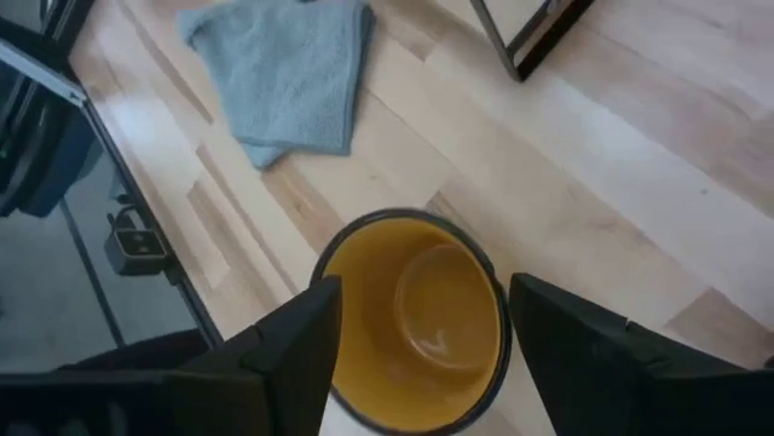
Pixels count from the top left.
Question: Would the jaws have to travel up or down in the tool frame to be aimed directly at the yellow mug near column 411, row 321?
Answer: Down.

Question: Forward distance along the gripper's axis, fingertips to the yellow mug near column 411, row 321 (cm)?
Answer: Around 14.2 centimetres.

